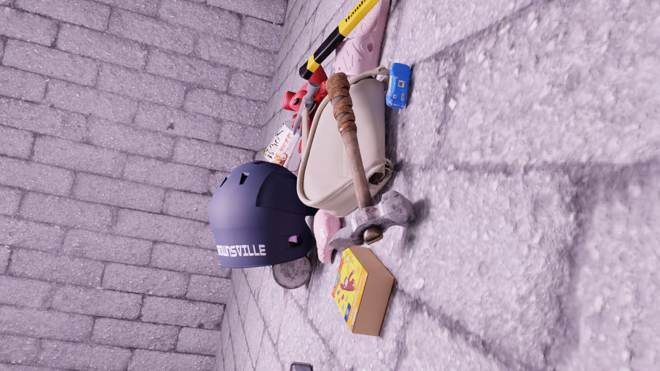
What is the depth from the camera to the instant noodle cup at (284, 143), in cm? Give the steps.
Edge pixels: (290, 121), (290, 171)
Actual span across the view ≈ 15.3 cm
Apparent span = 171 − 121 = 50 px
Focal length ≈ 470 px
Depth = focal length × actual span ÷ apparent span = 470 × 15.3 ÷ 50 = 143.8 cm
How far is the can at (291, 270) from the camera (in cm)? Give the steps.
Edge pixels: (273, 278), (312, 266)
Actual span across the view ≈ 9.4 cm
Apparent span = √((312 − 273)² + (278 − 266)²) = 41 px
Depth = focal length × actual span ÷ apparent span = 470 × 9.4 ÷ 41 = 107.8 cm
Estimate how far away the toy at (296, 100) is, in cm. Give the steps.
Edge pixels: (321, 65), (299, 152)
Actual span across the view ≈ 22.4 cm
Apparent span = √((321 − 299)² + (152 − 65)²) = 90 px
Depth = focal length × actual span ÷ apparent span = 470 × 22.4 ÷ 90 = 117.0 cm
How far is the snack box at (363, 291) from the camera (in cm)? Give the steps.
Edge pixels: (372, 252), (352, 332)
Actual span across the view ≈ 12.4 cm
Apparent span = √((372 − 352)² + (332 − 252)²) = 82 px
Depth = focal length × actual span ÷ apparent span = 470 × 12.4 ÷ 82 = 71.1 cm
